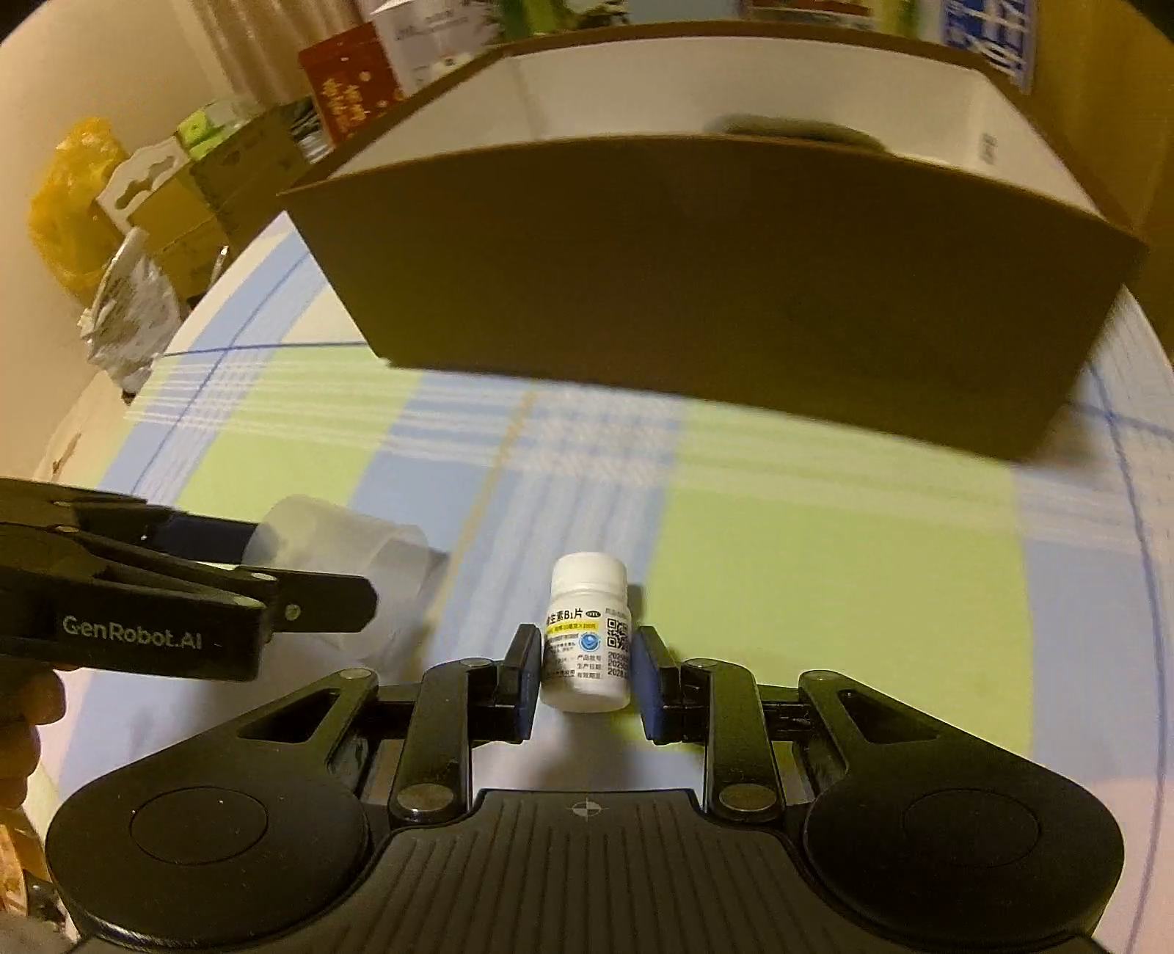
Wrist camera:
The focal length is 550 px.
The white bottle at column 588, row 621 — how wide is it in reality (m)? 0.022 metres
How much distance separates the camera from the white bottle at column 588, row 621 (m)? 0.137 metres
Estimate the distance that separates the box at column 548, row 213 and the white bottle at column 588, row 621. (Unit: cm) 13.6 centimetres
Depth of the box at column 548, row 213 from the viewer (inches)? 6.7 inches
